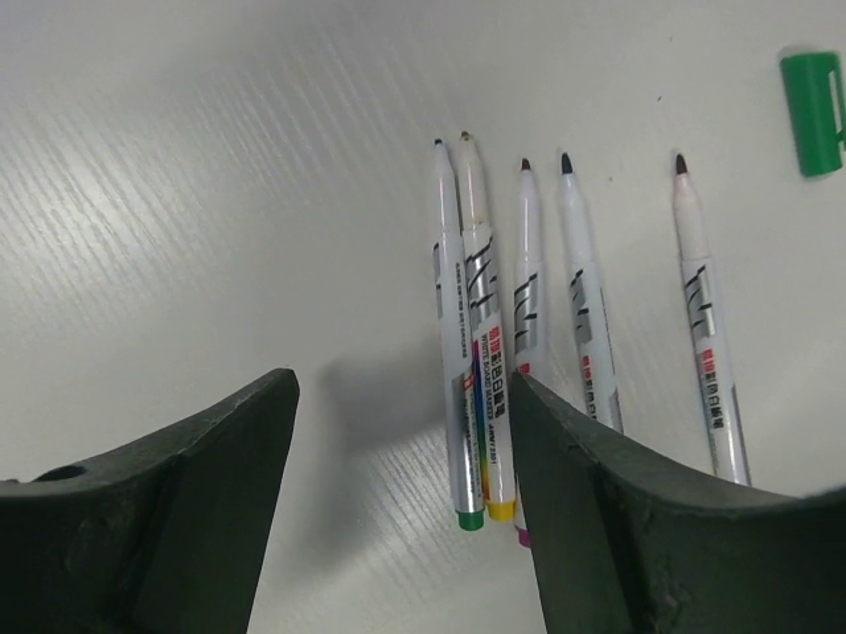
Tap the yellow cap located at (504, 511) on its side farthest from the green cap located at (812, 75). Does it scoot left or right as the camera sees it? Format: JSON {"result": "right"}
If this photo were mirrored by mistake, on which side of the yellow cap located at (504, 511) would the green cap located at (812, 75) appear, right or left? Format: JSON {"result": "left"}
